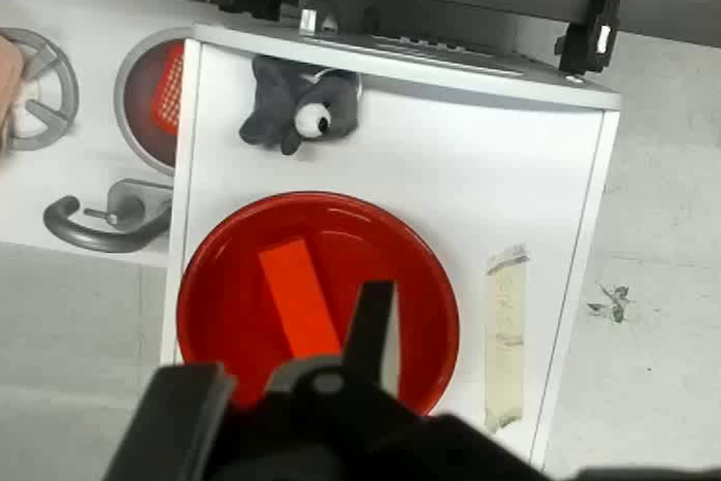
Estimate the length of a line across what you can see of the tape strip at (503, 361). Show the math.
Actual size: about 11.8 cm
Endpoints: (501, 428), (508, 250)
Size in pixels = sqrt((508 - 501)^2 + (428 - 250)^2) = 178 px
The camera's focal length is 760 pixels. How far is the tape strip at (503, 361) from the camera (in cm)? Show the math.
Distance from the camera = focal length * actual size / size in pixels = 760 * 11.8 / 178 = 50.4 cm
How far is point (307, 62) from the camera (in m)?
0.394
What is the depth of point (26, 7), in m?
0.801
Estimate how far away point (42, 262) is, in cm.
135.6
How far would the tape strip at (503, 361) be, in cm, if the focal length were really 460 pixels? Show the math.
Distance from the camera = focal length * actual size / size in pixels = 460 * 11.8 / 178 = 30.5 cm
